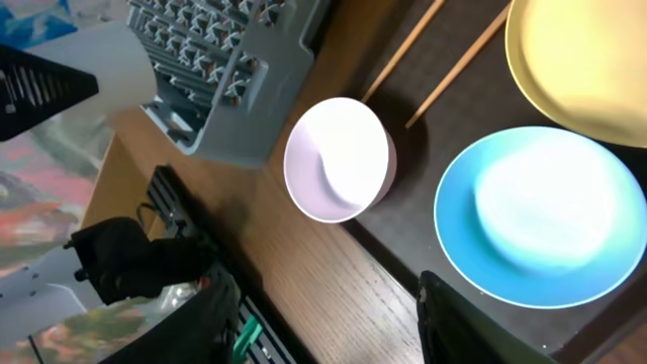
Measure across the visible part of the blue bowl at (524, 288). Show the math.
Actual size ~ 11.8 cm
Edges: (540, 126), (540, 307)
Size in the image = 307 - 126 = 181 px
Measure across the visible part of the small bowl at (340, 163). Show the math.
Actual size ~ 11.5 cm
Edges: (305, 112), (367, 207)
Size in the image = sqrt((367 - 305)**2 + (207 - 112)**2) = 113 px
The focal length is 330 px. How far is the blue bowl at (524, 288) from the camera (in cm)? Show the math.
Distance = focal length * actual size / size in the image = 330 * 11.8 / 181 = 21.5 cm
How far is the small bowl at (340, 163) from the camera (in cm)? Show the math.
Distance = focal length * actual size / size in the image = 330 * 11.5 / 113 = 33.6 cm
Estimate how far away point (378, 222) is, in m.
0.329
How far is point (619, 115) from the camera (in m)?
0.225
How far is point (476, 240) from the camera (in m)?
0.265
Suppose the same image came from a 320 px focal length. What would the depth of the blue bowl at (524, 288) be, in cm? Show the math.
Distance = focal length * actual size / size in the image = 320 * 11.8 / 181 = 20.9 cm
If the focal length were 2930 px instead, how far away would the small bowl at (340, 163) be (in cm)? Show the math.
Distance = focal length * actual size / size in the image = 2930 * 11.5 / 113 = 298.2 cm
